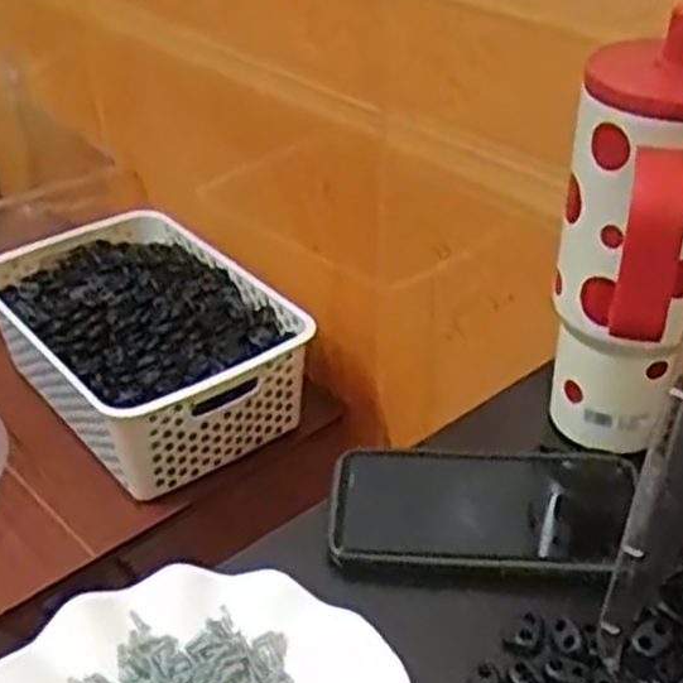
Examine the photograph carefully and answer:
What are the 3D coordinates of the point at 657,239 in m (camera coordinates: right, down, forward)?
(0.139, -0.045, 0.437)

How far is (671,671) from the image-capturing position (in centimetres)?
41.9

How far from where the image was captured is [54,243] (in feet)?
3.303

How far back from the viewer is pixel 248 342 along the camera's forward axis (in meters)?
0.888

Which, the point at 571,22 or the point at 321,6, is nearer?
the point at 571,22

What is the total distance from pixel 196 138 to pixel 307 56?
0.467 meters

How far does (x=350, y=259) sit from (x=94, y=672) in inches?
20.01

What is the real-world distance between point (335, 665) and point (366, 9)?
48.6 cm

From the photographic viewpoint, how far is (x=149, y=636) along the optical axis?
45.1 cm

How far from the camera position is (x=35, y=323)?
897 mm

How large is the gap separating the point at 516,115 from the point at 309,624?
412 mm

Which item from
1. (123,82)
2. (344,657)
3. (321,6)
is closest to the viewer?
(344,657)

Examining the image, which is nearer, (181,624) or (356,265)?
(181,624)

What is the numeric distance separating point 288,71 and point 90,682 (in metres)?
0.545

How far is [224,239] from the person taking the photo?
112.2cm

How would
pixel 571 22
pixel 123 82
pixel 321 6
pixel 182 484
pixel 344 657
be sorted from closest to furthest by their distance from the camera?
pixel 344 657
pixel 571 22
pixel 321 6
pixel 182 484
pixel 123 82

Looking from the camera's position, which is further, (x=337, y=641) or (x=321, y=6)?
(x=321, y=6)

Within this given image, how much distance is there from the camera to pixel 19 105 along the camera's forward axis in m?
1.293

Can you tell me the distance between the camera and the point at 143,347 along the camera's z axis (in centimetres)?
86.4

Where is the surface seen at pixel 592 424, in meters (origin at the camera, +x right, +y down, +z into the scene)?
(0.145, 0.048, 0.566)

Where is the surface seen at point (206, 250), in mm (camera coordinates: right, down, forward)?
(-139, -93, 1012)

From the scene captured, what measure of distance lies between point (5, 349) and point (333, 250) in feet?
1.224

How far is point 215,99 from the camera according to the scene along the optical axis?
3.797 ft
